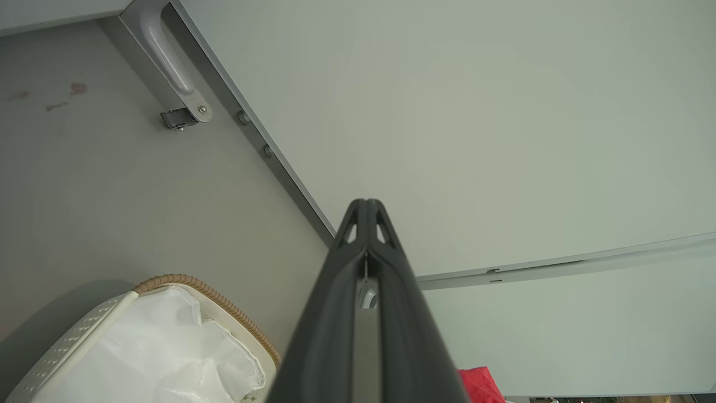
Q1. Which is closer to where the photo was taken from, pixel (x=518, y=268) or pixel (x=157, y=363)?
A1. pixel (x=157, y=363)

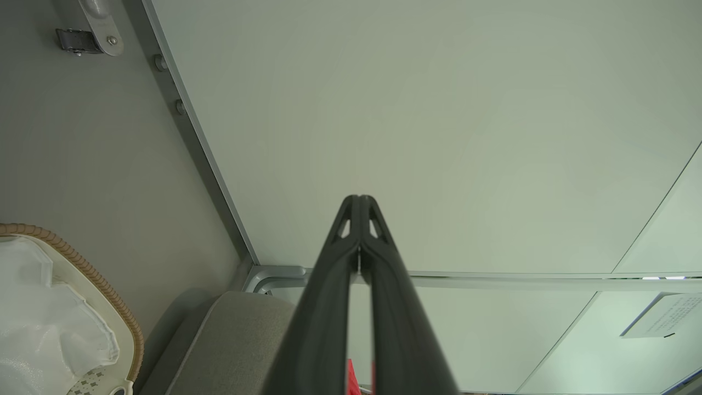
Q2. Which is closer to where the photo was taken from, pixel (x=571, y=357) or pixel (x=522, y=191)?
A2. pixel (x=522, y=191)

